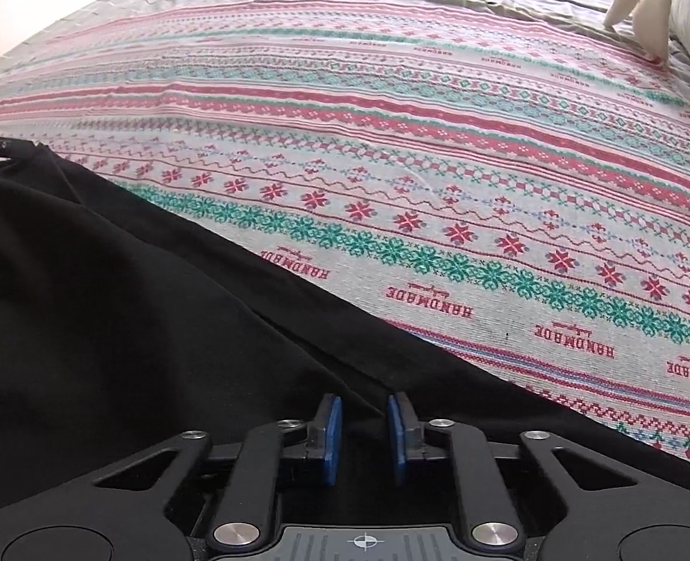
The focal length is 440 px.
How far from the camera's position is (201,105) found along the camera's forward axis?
343mm

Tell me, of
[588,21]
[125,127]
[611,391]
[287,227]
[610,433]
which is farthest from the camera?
[588,21]

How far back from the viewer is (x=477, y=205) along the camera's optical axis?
0.23 meters

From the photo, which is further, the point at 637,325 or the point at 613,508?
the point at 637,325

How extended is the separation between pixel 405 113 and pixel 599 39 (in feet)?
1.19

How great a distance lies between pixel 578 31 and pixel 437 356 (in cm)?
53.7

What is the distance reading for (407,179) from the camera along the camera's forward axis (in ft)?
0.83

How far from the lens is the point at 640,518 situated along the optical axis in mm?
50

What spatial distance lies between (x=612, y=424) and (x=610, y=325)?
0.164 feet

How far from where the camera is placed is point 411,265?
20.8 cm

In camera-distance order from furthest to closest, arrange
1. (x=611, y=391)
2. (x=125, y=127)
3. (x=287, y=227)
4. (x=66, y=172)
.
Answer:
(x=125, y=127) > (x=66, y=172) > (x=287, y=227) > (x=611, y=391)

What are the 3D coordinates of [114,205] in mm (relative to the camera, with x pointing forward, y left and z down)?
(244, 142, -48)

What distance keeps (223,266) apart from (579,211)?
0.20 meters

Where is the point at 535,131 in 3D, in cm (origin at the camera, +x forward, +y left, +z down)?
(28.0, -13.3, -10.7)

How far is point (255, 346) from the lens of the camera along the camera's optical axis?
157mm

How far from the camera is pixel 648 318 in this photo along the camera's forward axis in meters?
0.18

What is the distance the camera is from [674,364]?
0.16 meters

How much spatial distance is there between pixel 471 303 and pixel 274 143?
0.18 meters

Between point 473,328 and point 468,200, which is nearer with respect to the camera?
point 473,328

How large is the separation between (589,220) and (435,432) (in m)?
0.19

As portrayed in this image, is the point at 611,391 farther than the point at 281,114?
No

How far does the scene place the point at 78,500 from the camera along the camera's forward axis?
57mm

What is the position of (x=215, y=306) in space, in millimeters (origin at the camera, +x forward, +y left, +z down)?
(169, 51, 10)
